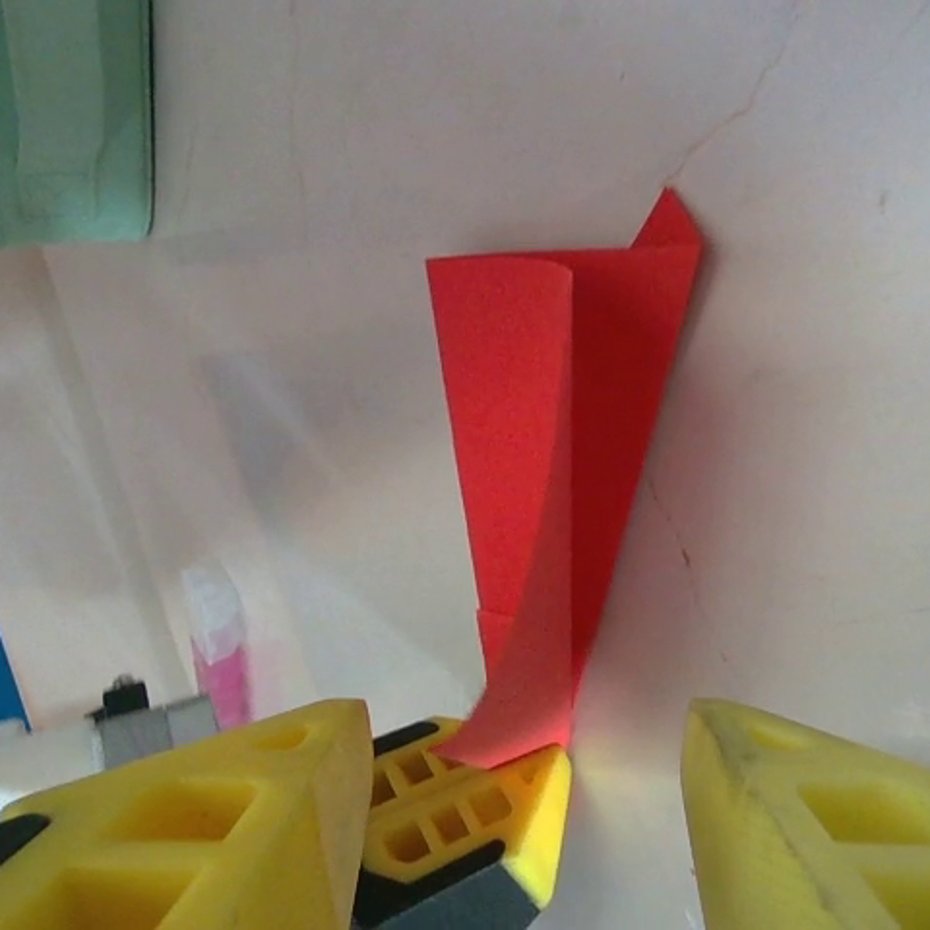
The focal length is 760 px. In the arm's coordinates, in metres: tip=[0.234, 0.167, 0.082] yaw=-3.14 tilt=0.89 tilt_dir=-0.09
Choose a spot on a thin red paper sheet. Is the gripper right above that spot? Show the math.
Thin red paper sheet: at (557, 340)
Going straight down, the gripper lands at: (841, 556)
Error right in the image ≈ -0.064 m
Error up in the image ≈ 0.029 m
Image right, in the arm's axes = (cos(yaw), sin(yaw)) = (cos(-3.14), sin(-3.14)) = (-1.000, -0.002)
Image up, in the arm's axes = (-sin(yaw), cos(yaw)) = (0.002, -1.000)
Move = error right · image right + error up · image up = -0.064 · (-1.000, -0.002) + 0.029 · (0.002, -1.000) = (0.064, -0.029) m
Goal = tip + move = (0.234, 0.167) + (0.064, -0.029) = (0.298, 0.138) m
Distance to move = √(0.064² + (-0.029)²) = 0.070 m
Lined up (within 0.02 m)? 0.070 ≥ 0.02, so no
